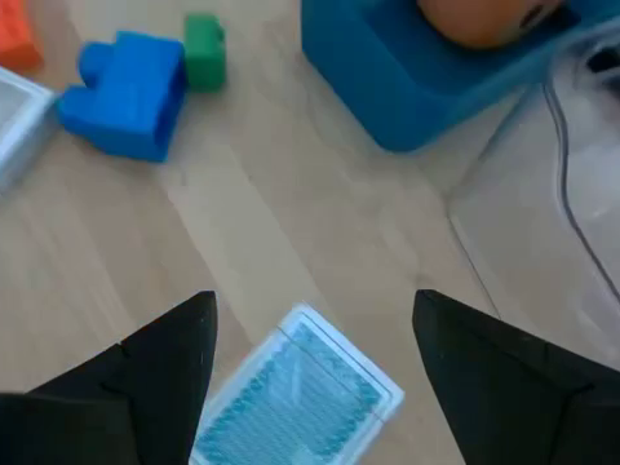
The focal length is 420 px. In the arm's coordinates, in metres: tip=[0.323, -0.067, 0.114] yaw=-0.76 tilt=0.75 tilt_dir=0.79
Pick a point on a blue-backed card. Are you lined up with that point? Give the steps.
Blue-backed card: pixel (300, 389)
Going straight down, the gripper lands at: (288, 355)
Error right in the picture ≈ 0.006 m
Error up in the picture ≈ -0.016 m
Picture right, in the arm's axes = (cos(yaw), sin(yaw)) = (cos(-0.76), sin(-0.76)) = (0.725, -0.689)
Picture up, in the arm's axes = (-sin(yaw), cos(yaw)) = (0.689, 0.725)
Move = error right × picture right + error up × picture up = 0.006 × (0.725, -0.689) + (-0.016) × (0.689, 0.725) = (-0.007, -0.016) m
Goal = tip + move = (0.323, -0.067) + (-0.007, -0.016) = (0.316, -0.083) m
Length of the move = √((-0.007)² + (-0.016)²) = 0.017 m
Lined up (within 0.02 m)? 0.017 < 0.02, so yes
